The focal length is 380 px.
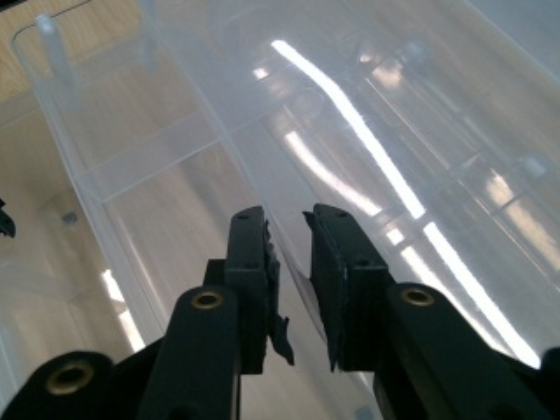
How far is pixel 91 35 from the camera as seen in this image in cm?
39.4

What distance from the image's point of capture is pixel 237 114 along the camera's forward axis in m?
0.315

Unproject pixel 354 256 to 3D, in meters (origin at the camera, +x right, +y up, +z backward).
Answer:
(0.015, -0.009, -0.076)

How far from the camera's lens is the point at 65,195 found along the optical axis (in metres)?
0.323

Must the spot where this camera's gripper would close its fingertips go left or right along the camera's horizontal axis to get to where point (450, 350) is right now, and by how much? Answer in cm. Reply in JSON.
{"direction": "right", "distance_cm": 2.2}

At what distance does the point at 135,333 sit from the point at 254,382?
96mm

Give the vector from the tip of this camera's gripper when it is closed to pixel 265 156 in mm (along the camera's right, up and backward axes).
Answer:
(-14, 49, -192)

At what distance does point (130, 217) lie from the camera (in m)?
0.315

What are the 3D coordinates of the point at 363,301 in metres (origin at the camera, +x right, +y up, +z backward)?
(0.016, -0.017, -0.073)

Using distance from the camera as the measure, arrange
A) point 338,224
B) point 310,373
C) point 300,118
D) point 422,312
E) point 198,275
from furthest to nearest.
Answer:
point 300,118
point 198,275
point 310,373
point 338,224
point 422,312

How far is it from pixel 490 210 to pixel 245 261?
0.306 metres

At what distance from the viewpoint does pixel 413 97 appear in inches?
14.39

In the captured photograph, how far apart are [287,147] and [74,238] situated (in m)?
0.193

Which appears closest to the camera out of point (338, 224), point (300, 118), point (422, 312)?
point (422, 312)

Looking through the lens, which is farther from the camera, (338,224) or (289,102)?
(289,102)

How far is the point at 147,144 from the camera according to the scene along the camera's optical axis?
0.343 m

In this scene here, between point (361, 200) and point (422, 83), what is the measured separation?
14.1 centimetres

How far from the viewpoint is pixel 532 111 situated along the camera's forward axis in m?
0.360

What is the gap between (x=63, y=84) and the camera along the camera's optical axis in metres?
0.369

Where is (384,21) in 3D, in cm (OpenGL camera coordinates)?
(10.8, 19.6, -40.1)

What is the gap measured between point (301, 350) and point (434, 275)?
0.119 m

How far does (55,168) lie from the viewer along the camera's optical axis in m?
0.333

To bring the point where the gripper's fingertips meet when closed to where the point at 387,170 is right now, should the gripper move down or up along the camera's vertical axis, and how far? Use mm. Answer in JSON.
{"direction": "up", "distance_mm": 41}

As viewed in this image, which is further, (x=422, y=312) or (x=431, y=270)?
(x=431, y=270)

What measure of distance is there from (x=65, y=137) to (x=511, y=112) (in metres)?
0.413

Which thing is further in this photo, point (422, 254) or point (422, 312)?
point (422, 254)

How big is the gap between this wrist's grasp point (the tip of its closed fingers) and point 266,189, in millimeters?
189
